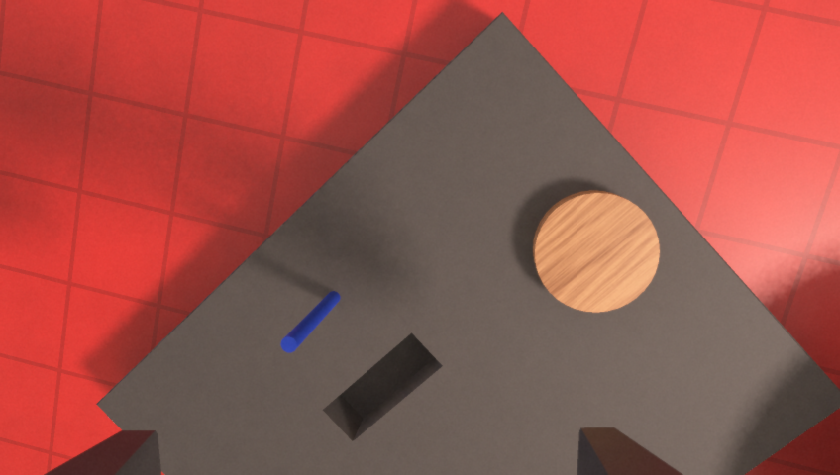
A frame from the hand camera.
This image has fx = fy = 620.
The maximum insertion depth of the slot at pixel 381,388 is 17 mm.
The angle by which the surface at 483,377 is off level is 0°.
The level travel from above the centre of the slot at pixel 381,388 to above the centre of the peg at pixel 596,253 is 81 mm.
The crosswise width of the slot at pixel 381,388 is 15 mm.
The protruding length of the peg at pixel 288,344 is 45 mm.
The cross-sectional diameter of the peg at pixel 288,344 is 4 mm.
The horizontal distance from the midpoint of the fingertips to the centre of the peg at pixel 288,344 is 30 mm.
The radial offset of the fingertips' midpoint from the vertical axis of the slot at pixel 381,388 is 16 mm.
